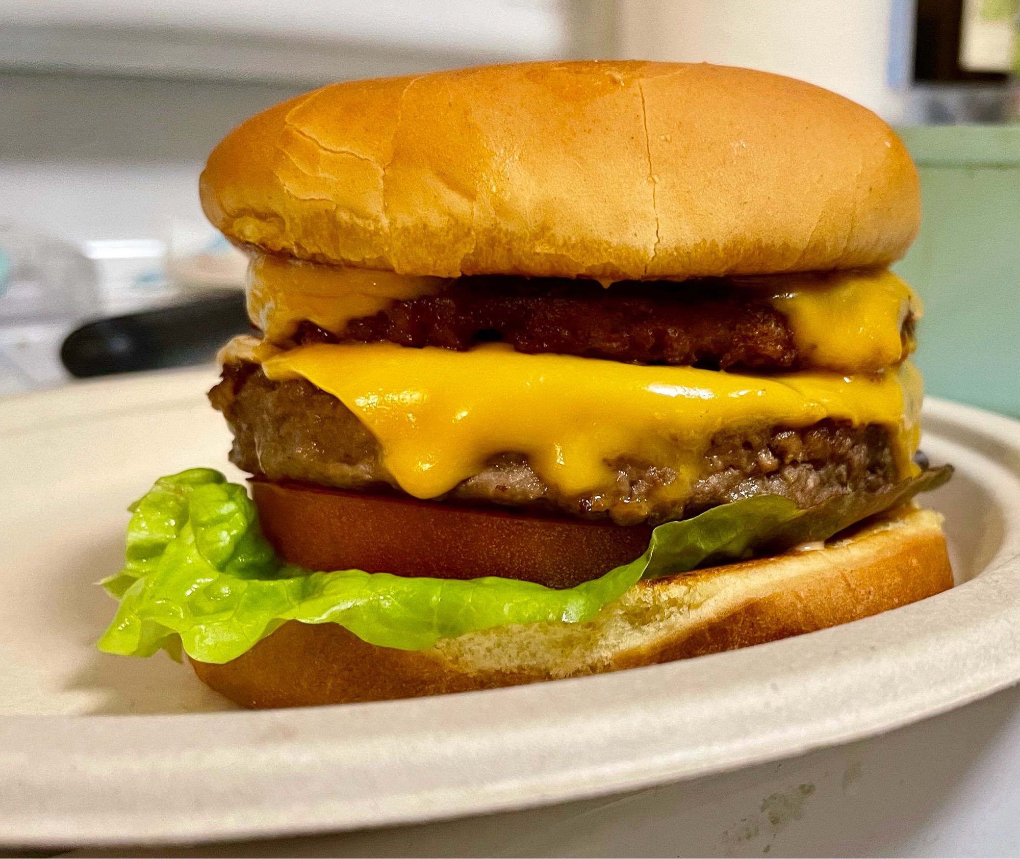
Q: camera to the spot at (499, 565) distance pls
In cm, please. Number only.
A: 21.6
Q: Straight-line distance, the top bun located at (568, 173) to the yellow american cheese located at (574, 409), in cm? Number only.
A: 3.3
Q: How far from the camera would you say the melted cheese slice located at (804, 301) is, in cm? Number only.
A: 21.7
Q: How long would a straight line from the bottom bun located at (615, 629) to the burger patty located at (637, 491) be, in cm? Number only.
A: 2.0
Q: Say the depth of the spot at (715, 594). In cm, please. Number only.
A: 21.2
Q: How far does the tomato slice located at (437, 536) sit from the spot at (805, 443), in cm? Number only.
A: 5.7
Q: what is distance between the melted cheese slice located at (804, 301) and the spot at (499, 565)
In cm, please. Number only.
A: 6.0
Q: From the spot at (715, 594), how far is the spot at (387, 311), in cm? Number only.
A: 6.4
